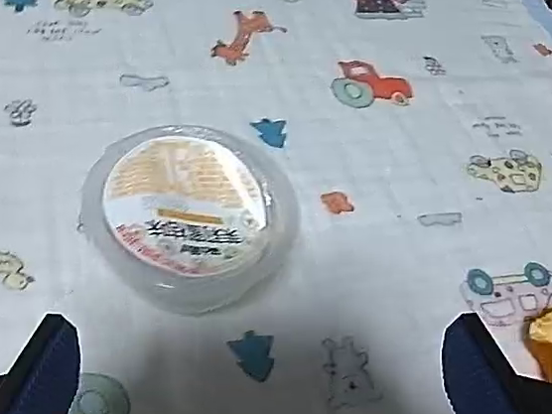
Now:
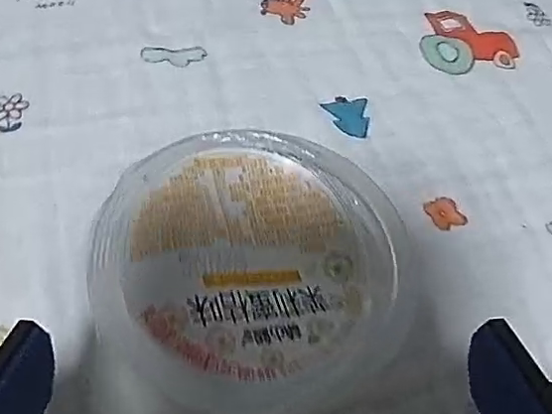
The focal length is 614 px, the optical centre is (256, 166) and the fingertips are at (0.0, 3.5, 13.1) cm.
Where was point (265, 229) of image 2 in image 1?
[201, 189]
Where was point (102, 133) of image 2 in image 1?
[90, 132]
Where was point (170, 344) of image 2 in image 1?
[133, 245]
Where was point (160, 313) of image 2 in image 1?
[128, 228]
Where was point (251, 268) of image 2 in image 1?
[190, 210]
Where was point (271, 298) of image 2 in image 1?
[202, 230]
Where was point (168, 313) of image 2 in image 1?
[133, 229]
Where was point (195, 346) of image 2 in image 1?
[149, 248]
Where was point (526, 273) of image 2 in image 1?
[398, 249]
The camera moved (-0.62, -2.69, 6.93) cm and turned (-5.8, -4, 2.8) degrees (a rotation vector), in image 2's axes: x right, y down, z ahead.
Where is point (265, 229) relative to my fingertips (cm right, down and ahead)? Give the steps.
Match in image 1: (201, 189)
Lens distortion: small
Corrected for the turn = (201, 189) rotated by (5.8, 4, -2.8) degrees = (244, 128)
Parallax in y = 128 - 229 = -101 px
Pixels from centre = 128 - 166 = -38 px
Depth = (focal length × move down - pixels from centre × move ahead) / parallax = (614 × (-2.69) - (-38) × 6.93) / (-101) = (-1651.66 - (-263.34)) / (-101) = -1388.32 / (-101) = 13.7 cm
Right of the camera = (x - centre x) × depth / focal length = (265 - 256) × 13.7 / 614 = 0.2 cm
Down from the camera = (y - centre y) × depth / focal length = (229 - 166) × 13.7 / 614 = 1.4 cm
From the fingertips = (right, down, depth) - fingertips = (0.2, 1.4, 13.7) - (0.0, 3.5, 13.1) = (0.2, -2.1, 0.6) cm
Between the fingers? maybe
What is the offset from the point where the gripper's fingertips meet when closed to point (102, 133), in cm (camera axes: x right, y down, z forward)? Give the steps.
Match in image 1: (90, 132)
Lens distortion: small
Corrected for the turn = (90, 132) rotated by (5.8, 4, -2.8) degrees = (131, 77)
Parallax in y = 77 - 133 = -56 px
Pixels from centre = 77 - 166 = -89 px
Depth = (focal length × move down - pixels from centre × move ahead) / parallax = (614 × (-2.69) - (-89) × 6.93) / (-56) = (-1651.66 - (-616.77)) / (-56) = -1034.89 / (-56) = 18.5 cm
Right of the camera = (x - centre x) × depth / focal length = (102 - 256) × 18.5 / 614 = -4.6 cm
Down from the camera = (y - centre y) × depth / focal length = (133 - 166) × 18.5 / 614 = -1.0 cm
From the fingertips = (right, down, depth) - fingertips = (-4.6, -1.0, 18.5) - (0.0, 3.5, 13.1) = (-4.6, -4.5, 5.4) cm
Between the fingers? no
